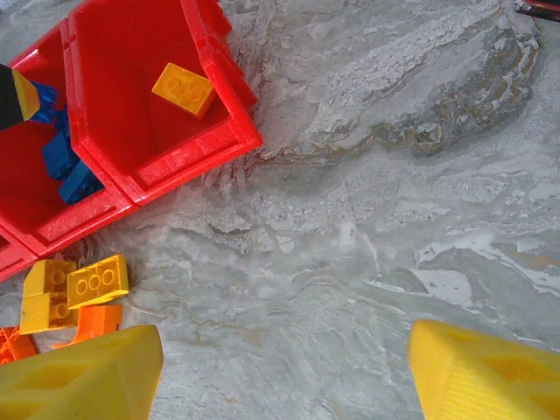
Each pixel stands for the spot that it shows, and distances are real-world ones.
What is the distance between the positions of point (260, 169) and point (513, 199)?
176 millimetres

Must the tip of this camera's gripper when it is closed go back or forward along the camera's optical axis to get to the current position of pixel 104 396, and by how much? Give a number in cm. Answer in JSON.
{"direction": "back", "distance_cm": 2.7}

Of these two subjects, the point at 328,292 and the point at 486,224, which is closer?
the point at 486,224

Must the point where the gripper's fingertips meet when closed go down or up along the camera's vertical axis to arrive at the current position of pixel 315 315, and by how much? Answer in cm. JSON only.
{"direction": "down", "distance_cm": 3.7}

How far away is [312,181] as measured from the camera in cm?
25.9

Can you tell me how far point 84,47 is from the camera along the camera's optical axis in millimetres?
287

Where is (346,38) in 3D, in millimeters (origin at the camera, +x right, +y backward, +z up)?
(52, -275, 139)

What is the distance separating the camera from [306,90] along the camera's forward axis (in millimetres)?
279

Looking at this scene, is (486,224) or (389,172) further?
(389,172)

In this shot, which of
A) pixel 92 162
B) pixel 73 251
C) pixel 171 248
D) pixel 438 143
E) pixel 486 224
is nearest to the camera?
pixel 486 224

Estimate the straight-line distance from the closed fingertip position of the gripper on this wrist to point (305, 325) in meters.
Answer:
0.15

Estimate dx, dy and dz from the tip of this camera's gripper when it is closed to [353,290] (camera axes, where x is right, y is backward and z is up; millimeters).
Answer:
(48, -136, -18)

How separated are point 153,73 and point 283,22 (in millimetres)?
144

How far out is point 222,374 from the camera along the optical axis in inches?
9.98

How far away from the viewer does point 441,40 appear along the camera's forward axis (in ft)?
0.80

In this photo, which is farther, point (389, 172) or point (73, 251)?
point (73, 251)

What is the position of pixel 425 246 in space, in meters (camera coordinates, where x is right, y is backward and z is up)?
(0.092, -0.217, -0.023)

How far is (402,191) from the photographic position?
0.23 metres

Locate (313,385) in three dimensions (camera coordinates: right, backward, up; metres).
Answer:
(0.022, -0.226, -0.117)

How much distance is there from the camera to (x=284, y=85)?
288mm

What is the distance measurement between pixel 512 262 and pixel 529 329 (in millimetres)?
37

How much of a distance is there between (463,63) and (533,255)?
0.440ft

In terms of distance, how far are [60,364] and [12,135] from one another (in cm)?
35.1

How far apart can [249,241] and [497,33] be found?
0.744 feet

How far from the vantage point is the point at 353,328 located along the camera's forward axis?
22.4cm

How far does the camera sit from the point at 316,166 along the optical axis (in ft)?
0.85

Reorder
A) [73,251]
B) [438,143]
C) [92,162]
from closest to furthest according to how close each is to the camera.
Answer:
[438,143] < [92,162] < [73,251]
